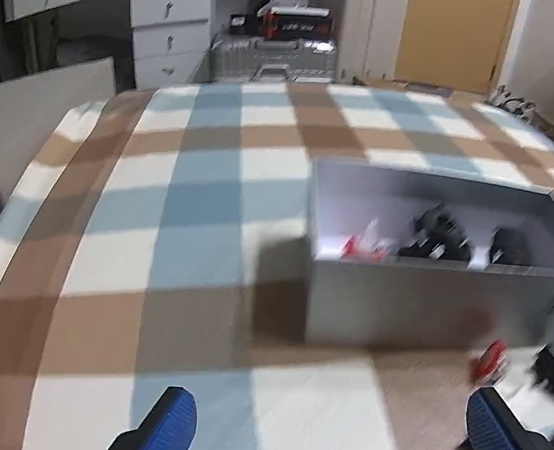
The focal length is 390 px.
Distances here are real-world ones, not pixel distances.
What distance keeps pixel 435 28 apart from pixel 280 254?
229.3 centimetres

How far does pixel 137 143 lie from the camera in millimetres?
408

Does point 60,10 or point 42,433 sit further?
point 60,10

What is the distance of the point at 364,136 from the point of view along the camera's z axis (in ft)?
1.416

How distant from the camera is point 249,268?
0.829 ft

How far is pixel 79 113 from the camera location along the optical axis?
46.1 centimetres

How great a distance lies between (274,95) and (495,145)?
0.308 m

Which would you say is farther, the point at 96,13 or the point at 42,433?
the point at 96,13

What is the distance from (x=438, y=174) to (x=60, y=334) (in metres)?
0.259

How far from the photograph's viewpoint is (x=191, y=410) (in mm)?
108

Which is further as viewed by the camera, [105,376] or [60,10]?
[60,10]

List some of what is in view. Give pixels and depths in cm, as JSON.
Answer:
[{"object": "grey open box", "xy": [426, 302], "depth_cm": 17.8}, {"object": "checked cloth", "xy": [204, 238], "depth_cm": 27.6}]

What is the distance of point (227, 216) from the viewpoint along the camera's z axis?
11.74 inches

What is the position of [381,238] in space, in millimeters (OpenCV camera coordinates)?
(72, 9, 265)

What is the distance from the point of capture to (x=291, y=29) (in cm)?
134.7

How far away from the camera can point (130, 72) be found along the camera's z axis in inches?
66.79

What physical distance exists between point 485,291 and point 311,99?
0.413 m

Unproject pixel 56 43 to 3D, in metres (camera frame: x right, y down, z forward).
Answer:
(-1.132, -0.960, 1.609)
